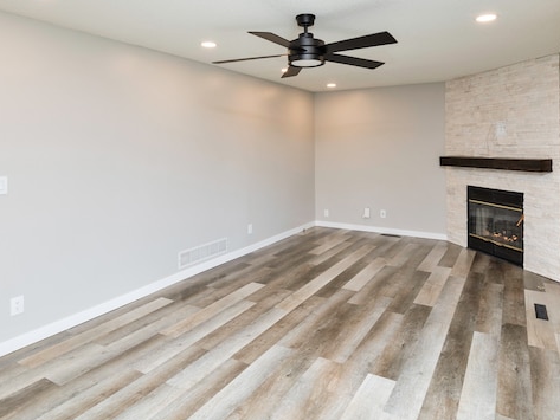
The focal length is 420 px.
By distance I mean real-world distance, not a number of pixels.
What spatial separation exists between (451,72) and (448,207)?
6.63 ft

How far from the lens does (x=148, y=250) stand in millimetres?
4317

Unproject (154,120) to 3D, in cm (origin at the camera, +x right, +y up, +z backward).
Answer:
(-126, 91, -427)

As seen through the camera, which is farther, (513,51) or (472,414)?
(513,51)

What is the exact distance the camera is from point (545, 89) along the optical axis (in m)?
4.69

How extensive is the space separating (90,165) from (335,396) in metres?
2.74

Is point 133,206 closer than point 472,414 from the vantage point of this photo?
No

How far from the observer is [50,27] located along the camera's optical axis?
3292mm

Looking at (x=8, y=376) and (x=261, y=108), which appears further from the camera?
(x=261, y=108)

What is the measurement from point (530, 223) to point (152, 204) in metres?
4.25

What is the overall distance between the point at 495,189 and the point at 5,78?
5402 mm

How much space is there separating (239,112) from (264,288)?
2.40m

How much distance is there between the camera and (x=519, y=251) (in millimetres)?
5130

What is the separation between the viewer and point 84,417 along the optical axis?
7.73ft

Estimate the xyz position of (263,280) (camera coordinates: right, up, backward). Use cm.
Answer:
(-18, -79, -472)

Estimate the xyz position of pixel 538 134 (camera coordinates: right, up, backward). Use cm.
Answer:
(293, 86, -480)

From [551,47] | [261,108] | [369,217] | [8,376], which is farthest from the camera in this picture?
[369,217]

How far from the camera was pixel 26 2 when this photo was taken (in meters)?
2.84

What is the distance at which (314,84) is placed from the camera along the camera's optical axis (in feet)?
21.4

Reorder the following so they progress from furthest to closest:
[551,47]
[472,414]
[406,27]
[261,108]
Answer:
[261,108] → [551,47] → [406,27] → [472,414]

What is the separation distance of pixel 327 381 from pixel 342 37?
9.48 feet

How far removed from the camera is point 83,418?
235cm

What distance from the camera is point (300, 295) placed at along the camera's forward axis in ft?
14.0
